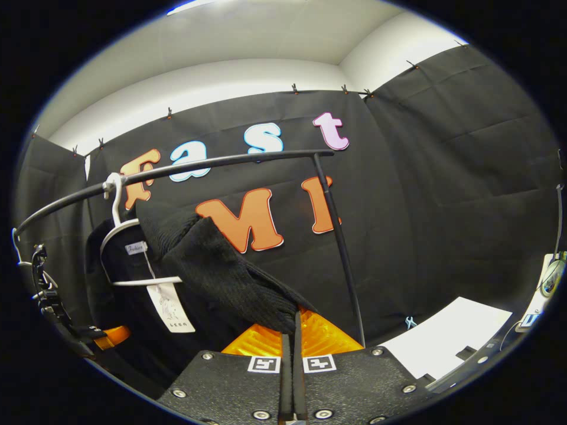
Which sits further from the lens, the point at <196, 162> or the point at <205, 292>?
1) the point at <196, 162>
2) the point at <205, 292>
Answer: 1
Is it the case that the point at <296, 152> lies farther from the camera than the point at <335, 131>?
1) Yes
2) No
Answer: 2
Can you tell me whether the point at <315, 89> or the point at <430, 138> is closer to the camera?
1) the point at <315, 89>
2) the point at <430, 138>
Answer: 2
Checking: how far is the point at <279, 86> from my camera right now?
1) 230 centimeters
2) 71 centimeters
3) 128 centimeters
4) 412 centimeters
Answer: 3
